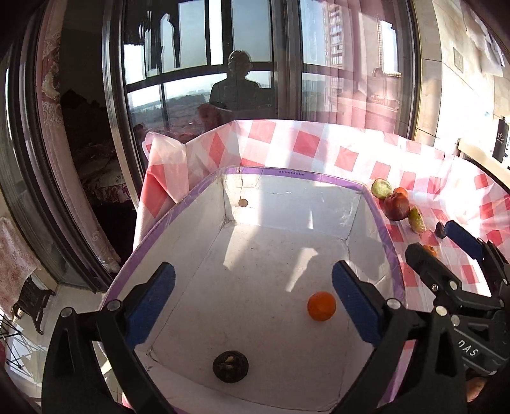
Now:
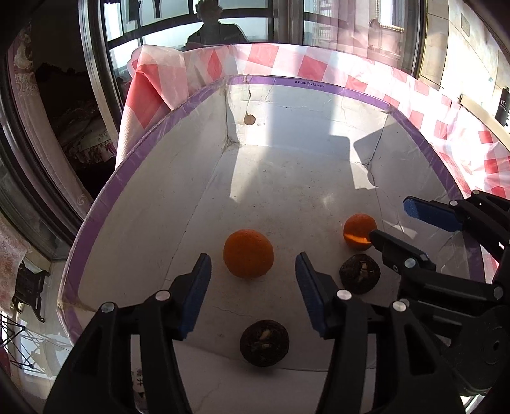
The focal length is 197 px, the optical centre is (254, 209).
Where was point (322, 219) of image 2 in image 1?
[293, 291]
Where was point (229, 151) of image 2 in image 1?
[226, 228]
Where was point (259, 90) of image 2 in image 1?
[250, 179]
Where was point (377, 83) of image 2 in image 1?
[368, 151]
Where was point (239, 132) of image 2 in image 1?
[235, 213]
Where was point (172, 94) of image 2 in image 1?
[175, 190]
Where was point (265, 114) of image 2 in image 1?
[255, 198]
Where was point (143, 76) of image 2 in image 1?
[152, 177]
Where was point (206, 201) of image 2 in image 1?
[202, 270]
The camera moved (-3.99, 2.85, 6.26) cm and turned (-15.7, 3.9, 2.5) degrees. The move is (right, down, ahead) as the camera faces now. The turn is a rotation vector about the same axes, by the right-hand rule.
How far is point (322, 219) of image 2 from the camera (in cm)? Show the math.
Match in image 1: (293, 291)
Lens distortion: too large to triangulate
Depth by eye ≈ 22.3 cm
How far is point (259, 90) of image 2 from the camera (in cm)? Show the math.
Match in image 1: (250, 179)
Lens distortion: too large to triangulate
Depth by eye ≈ 24.2 cm
